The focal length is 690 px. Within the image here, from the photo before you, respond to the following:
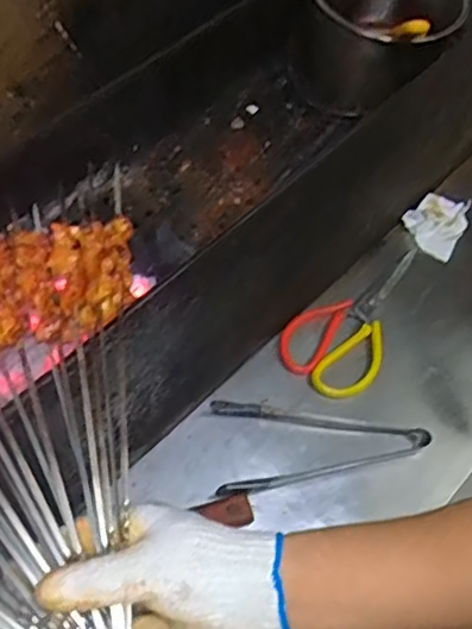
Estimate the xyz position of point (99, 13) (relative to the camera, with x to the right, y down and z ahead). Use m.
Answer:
(-0.193, -0.424, 0.992)

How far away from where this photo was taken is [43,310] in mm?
469

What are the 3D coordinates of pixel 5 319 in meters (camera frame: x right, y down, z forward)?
(-0.157, 0.003, 0.471)

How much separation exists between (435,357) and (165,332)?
1.178 ft

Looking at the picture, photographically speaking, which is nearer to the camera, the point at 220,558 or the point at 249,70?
the point at 220,558

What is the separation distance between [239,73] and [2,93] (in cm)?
35.7

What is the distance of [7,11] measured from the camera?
90.4cm

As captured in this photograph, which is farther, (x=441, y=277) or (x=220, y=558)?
(x=441, y=277)

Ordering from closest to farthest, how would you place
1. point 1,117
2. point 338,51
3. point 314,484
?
point 314,484 < point 338,51 < point 1,117

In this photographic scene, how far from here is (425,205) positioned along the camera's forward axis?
2.889 feet

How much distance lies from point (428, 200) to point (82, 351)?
0.57 m

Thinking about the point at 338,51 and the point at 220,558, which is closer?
the point at 220,558

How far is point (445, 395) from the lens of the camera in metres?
0.75

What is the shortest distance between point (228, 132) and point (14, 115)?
358 millimetres

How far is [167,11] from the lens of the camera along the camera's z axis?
0.98 metres

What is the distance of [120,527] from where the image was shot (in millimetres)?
423

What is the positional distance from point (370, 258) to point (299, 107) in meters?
0.21

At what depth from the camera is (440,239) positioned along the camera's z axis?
0.85 m

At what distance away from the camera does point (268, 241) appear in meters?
0.64

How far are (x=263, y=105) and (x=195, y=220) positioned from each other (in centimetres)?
16.9

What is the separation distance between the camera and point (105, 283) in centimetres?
47.4

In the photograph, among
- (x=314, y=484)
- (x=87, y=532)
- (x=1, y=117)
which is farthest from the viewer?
(x=1, y=117)

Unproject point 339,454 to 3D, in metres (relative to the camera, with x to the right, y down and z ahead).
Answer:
(0.107, 0.145, 0.701)
